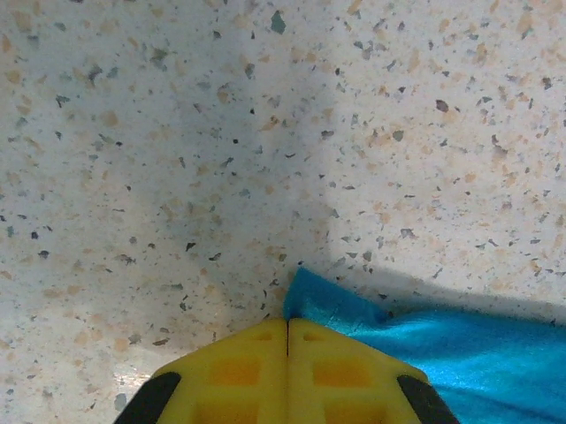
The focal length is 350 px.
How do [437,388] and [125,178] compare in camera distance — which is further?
[437,388]

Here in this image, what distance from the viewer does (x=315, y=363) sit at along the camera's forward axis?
6.8 cm

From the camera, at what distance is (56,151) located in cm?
7.7

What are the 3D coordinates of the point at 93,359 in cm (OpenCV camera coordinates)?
(-5.0, 3.9, 9.0)

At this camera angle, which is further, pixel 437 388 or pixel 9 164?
pixel 437 388

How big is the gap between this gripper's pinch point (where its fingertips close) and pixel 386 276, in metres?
0.031

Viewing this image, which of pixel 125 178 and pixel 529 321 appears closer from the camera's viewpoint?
pixel 125 178

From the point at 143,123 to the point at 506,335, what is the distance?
0.113 m

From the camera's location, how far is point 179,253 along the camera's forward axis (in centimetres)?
8.6

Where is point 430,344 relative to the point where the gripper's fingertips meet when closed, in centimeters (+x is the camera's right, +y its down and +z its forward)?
(4.0, 0.3, 0.3)

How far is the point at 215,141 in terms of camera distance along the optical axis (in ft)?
0.265

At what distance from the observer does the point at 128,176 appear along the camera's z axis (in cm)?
8.0

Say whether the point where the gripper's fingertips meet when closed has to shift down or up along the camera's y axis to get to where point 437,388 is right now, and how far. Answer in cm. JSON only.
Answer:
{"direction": "down", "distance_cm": 1.9}

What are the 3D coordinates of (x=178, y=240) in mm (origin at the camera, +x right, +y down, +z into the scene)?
(-26, 7, 85)

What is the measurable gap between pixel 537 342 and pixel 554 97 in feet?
0.225

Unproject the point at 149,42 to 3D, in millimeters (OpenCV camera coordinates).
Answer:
(-29, -37, 75)

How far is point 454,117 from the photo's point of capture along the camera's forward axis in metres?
0.086

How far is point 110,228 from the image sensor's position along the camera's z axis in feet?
0.271

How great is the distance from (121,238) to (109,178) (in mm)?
15

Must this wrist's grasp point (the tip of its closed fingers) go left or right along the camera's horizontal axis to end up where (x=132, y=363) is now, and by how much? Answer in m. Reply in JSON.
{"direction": "left", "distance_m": 0.042}

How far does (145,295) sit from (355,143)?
0.215 feet

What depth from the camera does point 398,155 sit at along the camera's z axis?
3.41 inches

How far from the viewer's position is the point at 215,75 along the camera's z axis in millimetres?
78
